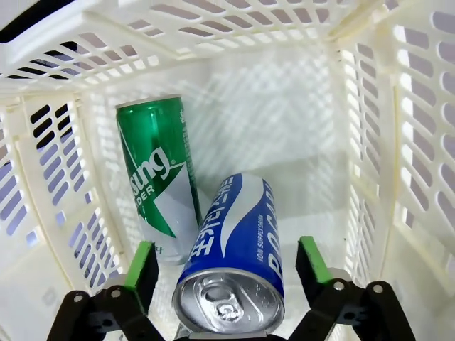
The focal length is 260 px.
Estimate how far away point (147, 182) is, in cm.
17.8
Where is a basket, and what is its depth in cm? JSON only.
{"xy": [420, 142], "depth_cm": 9.0}
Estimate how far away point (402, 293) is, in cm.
10.7
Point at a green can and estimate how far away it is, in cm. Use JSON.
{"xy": [157, 170], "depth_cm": 17.6}
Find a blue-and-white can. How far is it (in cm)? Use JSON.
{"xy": [238, 235], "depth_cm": 12.5}
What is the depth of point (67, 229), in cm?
18.5
